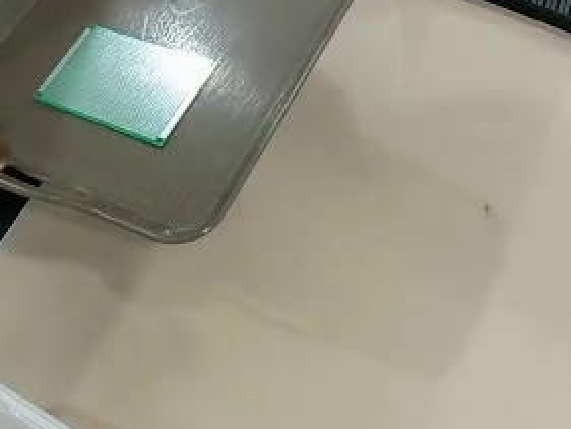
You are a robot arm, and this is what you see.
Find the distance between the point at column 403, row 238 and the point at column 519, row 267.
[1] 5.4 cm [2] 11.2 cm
[2] 11.2 cm
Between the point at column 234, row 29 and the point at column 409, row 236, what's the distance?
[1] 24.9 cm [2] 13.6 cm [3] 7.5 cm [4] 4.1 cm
[1] 24.9 cm
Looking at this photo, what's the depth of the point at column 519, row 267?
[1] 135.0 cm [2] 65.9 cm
[2] 65.9 cm
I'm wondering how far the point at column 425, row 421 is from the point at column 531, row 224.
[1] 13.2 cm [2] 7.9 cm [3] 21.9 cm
[3] 21.9 cm
